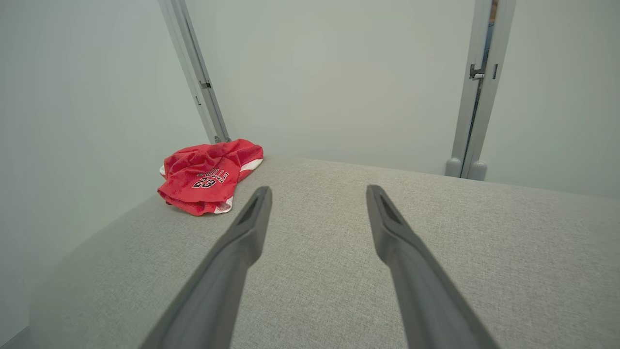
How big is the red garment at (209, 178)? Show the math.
True size: about 16.6 cm
Edge pixels: (161, 186), (249, 173)
Apparent size = sqrt((249 - 161)^2 + (186 - 173)^2) = 89 px
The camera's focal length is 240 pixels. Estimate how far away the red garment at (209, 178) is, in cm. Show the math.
Depth = focal length * true size / apparent size = 240 * 16.6 / 89 = 44.8 cm
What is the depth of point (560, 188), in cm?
60.4
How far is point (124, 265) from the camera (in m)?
0.352
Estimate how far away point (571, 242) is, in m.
0.265
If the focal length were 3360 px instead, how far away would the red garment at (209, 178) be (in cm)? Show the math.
Depth = focal length * true size / apparent size = 3360 * 16.6 / 89 = 626.7 cm
